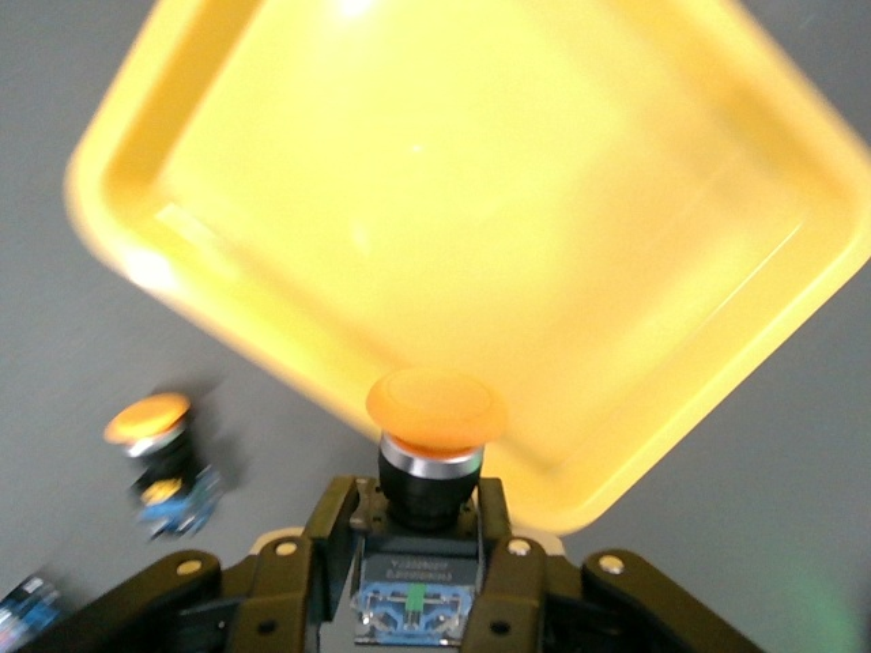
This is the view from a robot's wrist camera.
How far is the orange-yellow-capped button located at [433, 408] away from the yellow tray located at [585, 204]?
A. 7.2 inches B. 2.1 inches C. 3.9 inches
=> A.
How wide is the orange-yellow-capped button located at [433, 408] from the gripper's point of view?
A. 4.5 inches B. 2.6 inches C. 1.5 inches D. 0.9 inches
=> C.
